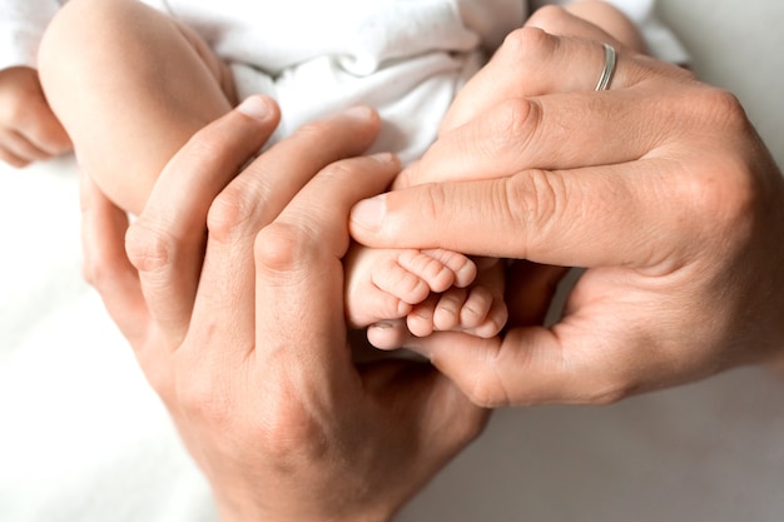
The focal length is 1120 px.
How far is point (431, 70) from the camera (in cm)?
43.3
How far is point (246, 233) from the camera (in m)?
0.35
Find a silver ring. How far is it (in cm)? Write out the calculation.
Location: (606, 69)
Opposite edges: (603, 89), (611, 45)
Size in pixels = sqrt((611 - 603)^2 + (89 - 45)^2) = 45 px
True size: about 1.4 cm
Distance from the camera = focal length * true size / size in pixels = 1120 * 1.4 / 45 = 34.8 cm
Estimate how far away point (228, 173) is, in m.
0.37
